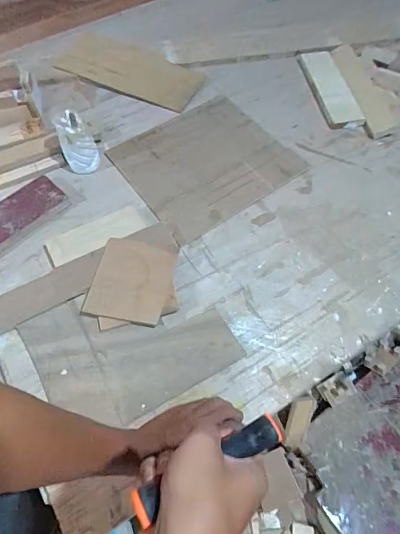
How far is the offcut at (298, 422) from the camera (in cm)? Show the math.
Endpoints: (307, 396), (289, 446)
Actual size ~ 14.3 cm
Apparent size = sqrt((307 - 289)**2 + (446 - 396)**2) = 53 px
Focal length ~ 380 px
Distance = focal length * actual size / apparent size = 380 * 14.3 / 53 = 102.5 cm
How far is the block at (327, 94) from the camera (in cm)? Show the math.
Endpoints: (309, 52), (348, 125)
Actual size ~ 19.2 cm
Apparent size = sqrt((348 - 309)**2 + (125 - 52)**2) = 83 px
Distance = focal length * actual size / apparent size = 380 * 19.2 / 83 = 87.9 cm
